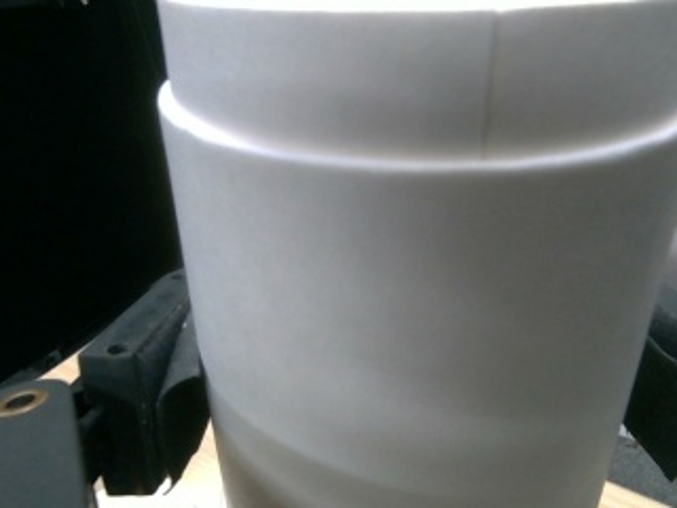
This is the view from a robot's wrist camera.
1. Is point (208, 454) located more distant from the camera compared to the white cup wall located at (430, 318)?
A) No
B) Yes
B)
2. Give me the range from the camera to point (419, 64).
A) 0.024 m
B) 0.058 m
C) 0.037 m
C)
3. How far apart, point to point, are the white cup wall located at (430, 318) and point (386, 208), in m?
0.012 m.
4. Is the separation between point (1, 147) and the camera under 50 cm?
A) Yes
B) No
B)
